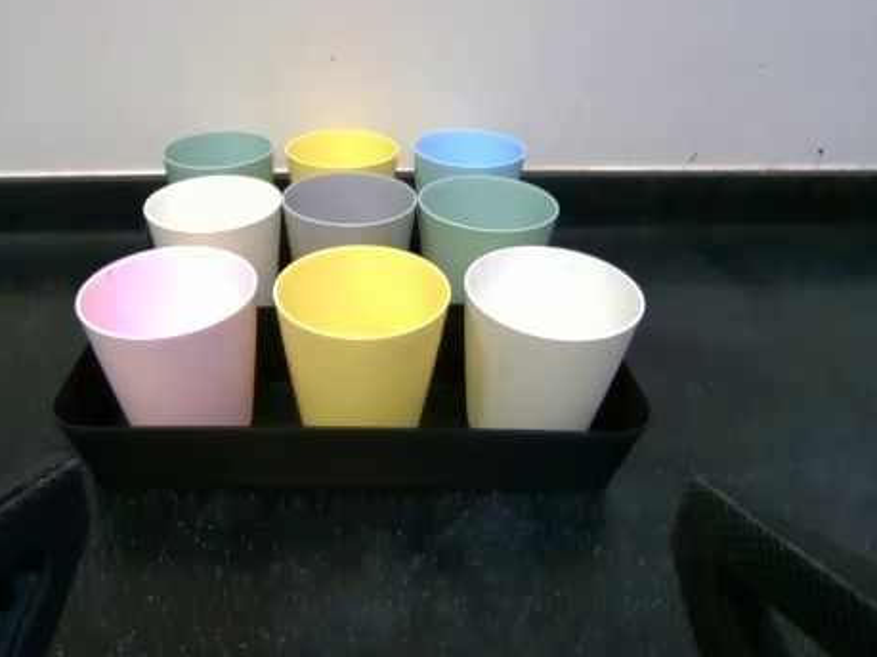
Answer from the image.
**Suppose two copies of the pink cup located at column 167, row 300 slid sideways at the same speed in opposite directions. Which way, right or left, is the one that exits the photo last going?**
right

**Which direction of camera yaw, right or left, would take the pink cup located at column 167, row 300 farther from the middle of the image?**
right

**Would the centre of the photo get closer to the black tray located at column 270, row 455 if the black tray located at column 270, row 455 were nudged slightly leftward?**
no

